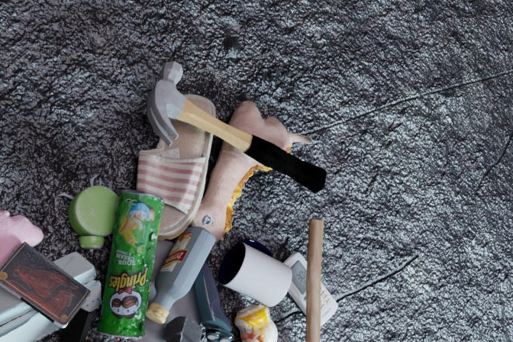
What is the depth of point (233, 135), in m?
1.120
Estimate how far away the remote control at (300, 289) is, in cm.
126.1
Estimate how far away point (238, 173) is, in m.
1.175
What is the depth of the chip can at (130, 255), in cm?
106.7
